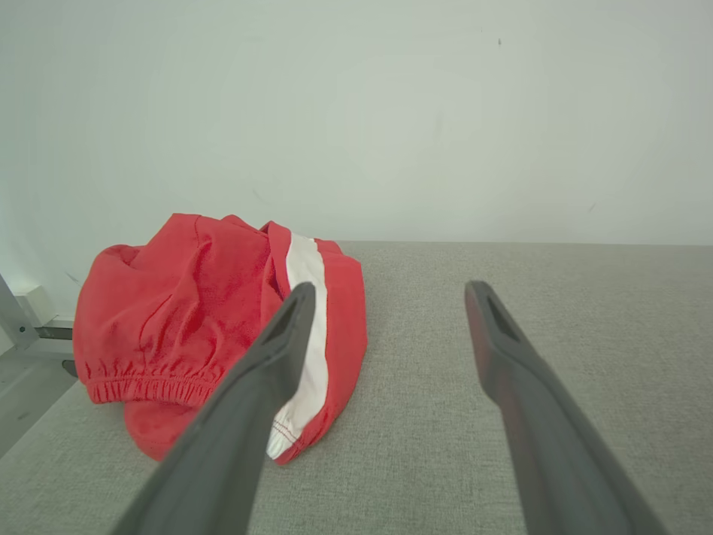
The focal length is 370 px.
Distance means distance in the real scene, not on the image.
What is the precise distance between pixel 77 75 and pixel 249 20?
1.017 feet

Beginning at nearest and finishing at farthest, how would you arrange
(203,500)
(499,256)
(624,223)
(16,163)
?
(203,500) < (499,256) < (624,223) < (16,163)

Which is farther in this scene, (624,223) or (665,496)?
(624,223)

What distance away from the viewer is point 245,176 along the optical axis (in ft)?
2.141

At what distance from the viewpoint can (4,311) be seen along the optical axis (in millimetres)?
768

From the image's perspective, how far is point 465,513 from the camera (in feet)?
0.619

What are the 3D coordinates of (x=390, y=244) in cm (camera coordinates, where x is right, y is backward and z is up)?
(4.6, -48.1, 3.0)

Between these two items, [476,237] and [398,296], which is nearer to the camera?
[398,296]

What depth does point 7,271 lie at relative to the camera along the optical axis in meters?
0.810

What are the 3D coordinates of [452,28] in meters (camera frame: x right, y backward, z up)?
(0.135, -0.514, 0.335)

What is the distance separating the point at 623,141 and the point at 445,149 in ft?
0.892

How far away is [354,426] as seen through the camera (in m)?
0.241

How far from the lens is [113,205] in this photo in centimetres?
72.0

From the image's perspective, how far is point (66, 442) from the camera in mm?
269

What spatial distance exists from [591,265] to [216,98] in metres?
0.592

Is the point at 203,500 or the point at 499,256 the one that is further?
the point at 499,256

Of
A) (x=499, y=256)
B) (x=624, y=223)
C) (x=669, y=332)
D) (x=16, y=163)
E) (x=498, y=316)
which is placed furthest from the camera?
(x=16, y=163)

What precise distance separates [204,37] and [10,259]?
646mm

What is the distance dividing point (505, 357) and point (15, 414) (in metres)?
1.056

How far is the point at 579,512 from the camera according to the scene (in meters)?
0.052

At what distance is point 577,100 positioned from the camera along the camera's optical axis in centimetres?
52.2

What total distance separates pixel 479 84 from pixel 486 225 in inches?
8.65

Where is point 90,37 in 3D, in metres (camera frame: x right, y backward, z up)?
(-0.413, -0.598, 0.358)
